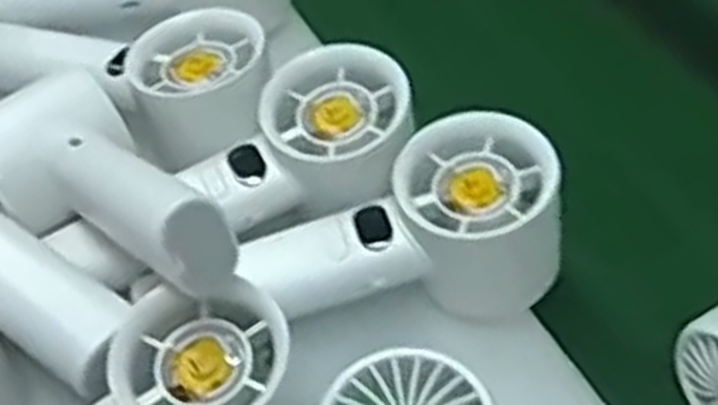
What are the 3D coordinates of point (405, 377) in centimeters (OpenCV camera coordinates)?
(1.4, 5.2, 32.3)

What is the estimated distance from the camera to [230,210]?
1.313 feet

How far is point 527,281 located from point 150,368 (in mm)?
146

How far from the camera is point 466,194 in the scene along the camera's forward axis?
1.251 ft

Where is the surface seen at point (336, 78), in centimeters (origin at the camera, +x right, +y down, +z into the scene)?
(-0.9, -4.9, 41.7)

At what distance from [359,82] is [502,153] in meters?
0.07

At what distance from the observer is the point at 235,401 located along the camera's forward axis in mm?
327

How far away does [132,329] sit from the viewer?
34.5 centimetres

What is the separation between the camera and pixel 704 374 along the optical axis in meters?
0.38

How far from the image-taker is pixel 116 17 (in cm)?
49.8

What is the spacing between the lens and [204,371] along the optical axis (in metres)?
0.33

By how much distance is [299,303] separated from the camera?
384 millimetres

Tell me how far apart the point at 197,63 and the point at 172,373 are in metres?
0.14

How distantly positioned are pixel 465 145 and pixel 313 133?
0.193 ft

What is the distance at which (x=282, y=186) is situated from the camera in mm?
403

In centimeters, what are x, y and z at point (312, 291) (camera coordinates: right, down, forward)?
(-1.7, 3.2, 38.2)
